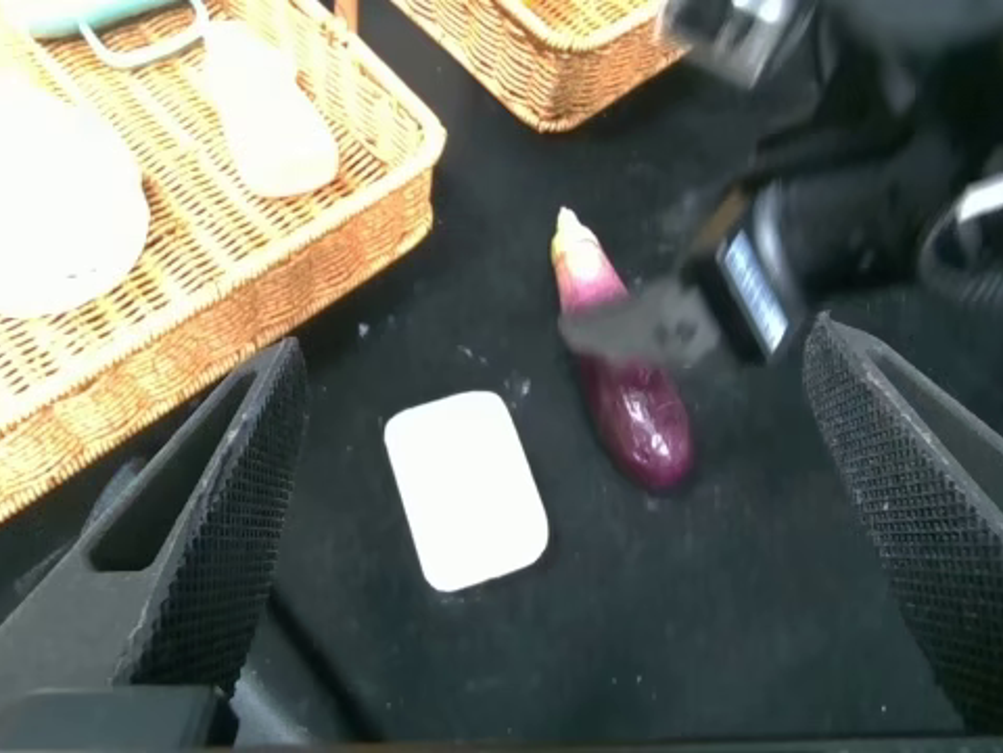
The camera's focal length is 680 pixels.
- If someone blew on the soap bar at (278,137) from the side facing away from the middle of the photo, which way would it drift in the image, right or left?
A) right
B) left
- A) right
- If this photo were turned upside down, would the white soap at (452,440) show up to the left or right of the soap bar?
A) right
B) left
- B) left
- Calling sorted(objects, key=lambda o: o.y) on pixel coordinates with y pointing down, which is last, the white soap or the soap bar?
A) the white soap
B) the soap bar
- A) the white soap
